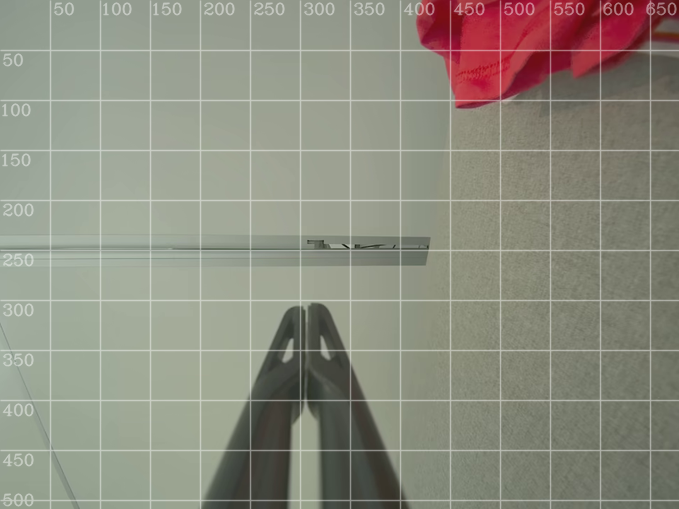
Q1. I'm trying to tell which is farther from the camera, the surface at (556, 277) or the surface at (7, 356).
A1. The surface at (7, 356)

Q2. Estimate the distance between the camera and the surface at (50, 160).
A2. About 59.7 centimeters

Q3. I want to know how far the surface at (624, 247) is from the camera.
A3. About 20.2 centimeters

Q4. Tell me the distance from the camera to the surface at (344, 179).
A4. About 67.6 centimeters

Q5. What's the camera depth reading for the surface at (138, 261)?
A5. About 67.2 centimeters

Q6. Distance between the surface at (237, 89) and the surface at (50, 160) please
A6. About 37.3 centimeters

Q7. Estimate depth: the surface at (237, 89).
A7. About 60.7 centimeters

